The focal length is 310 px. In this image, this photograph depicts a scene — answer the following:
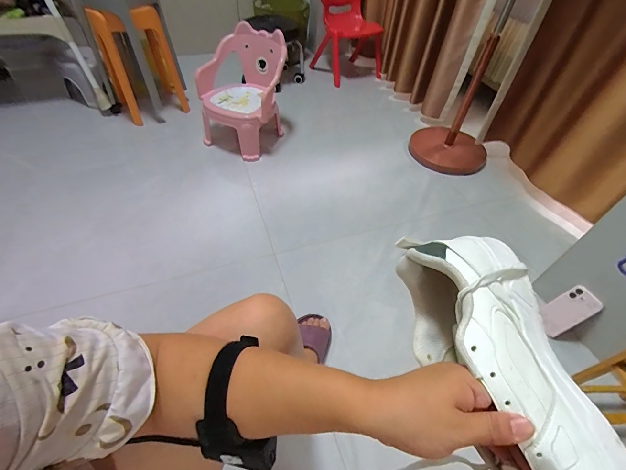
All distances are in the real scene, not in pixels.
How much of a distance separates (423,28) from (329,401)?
1.869 metres

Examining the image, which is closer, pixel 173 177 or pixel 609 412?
pixel 609 412

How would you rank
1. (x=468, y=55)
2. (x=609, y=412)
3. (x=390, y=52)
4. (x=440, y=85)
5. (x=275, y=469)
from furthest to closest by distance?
(x=390, y=52), (x=440, y=85), (x=468, y=55), (x=609, y=412), (x=275, y=469)

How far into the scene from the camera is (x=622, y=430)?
2.423ft

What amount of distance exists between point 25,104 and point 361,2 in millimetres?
2023

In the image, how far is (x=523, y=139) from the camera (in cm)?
129.9

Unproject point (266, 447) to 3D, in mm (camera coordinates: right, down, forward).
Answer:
(-44, 201, 291)

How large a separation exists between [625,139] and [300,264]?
3.585 feet

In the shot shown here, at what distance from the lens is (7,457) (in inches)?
7.37

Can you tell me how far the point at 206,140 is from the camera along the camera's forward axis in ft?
4.644

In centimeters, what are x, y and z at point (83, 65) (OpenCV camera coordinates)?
(-107.6, -79.2, 144.1)

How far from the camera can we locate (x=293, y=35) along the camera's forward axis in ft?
6.149

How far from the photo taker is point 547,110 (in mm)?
1186

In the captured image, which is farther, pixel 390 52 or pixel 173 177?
pixel 390 52

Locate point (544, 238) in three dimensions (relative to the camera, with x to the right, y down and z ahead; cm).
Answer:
(92.0, 1.4, 122.1)

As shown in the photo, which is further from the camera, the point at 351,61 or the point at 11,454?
the point at 351,61

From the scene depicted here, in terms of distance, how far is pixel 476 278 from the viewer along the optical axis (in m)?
0.270

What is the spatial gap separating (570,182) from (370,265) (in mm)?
843

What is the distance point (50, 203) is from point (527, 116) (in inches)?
79.15

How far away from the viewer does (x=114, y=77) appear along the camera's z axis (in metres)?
1.606

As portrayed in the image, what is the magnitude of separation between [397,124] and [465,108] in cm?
43.9

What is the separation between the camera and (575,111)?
1.090 metres

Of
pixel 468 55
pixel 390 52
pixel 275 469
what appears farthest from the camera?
pixel 390 52
